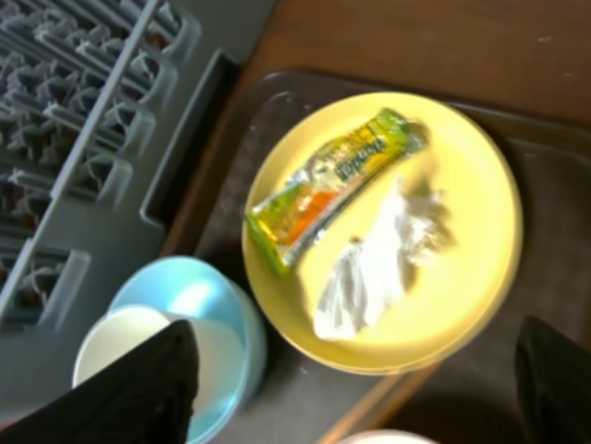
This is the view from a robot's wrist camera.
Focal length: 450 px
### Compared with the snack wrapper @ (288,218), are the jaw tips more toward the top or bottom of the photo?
bottom

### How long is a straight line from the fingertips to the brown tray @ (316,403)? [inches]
8.9 in

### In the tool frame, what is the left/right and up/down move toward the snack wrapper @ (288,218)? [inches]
left 1.7 in and down 3.0 in

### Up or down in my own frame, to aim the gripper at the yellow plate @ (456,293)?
down

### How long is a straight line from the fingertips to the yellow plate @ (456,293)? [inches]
7.7 in

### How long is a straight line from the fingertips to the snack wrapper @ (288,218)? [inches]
8.9 in

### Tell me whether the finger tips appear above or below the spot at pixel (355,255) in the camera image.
below

